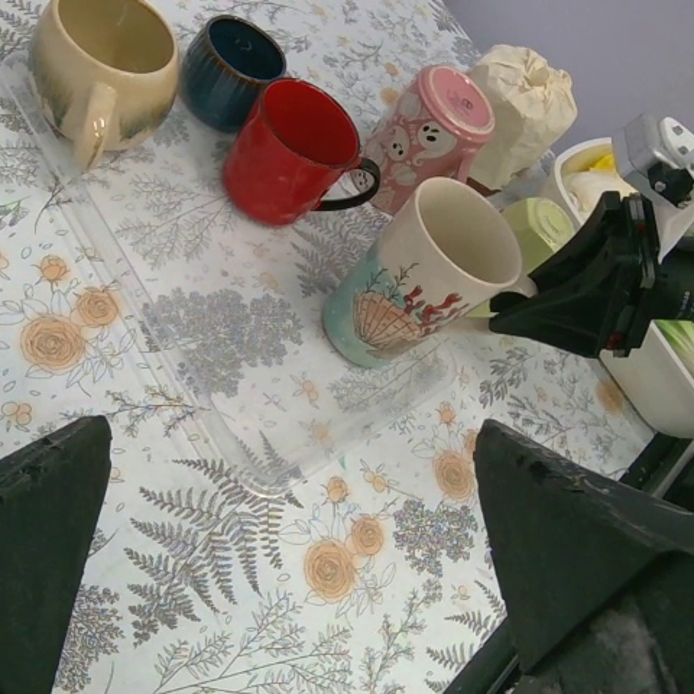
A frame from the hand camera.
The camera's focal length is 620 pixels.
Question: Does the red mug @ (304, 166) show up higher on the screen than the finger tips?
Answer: yes

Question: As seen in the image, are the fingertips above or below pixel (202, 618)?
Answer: above

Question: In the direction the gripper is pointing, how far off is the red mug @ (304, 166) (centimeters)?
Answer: 32.0 centimeters

